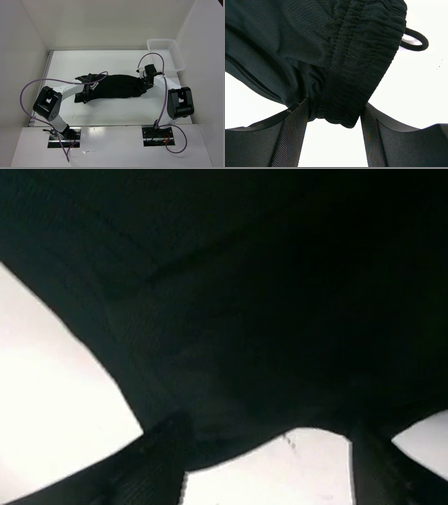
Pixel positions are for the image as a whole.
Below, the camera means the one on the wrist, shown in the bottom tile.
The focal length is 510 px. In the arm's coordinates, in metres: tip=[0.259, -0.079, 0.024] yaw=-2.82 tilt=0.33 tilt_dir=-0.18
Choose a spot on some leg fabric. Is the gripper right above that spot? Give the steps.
Leg fabric: at (288, 242)
Where the gripper would land: (278, 395)
Offset right in the picture ≈ 0.003 m
Offset up in the picture ≈ 0.052 m
Picture right, in the arm's axes = (cos(yaw), sin(yaw)) = (cos(-2.82), sin(-2.82)) = (-0.949, -0.316)
Picture up, in the arm's axes = (-sin(yaw), cos(yaw)) = (0.316, -0.949)
Move = offset right * picture right + offset up * picture up = 0.003 * (-0.949, -0.316) + 0.052 * (0.316, -0.949) = (0.014, -0.050) m
Target = tip + move = (0.259, -0.079) + (0.014, -0.050) = (0.273, -0.129) m
Distance to move = sqrt(0.014^2 + (-0.050)^2) = 0.052 m
Lined up (within 0.02 m)? 0.052 >= 0.02, so no
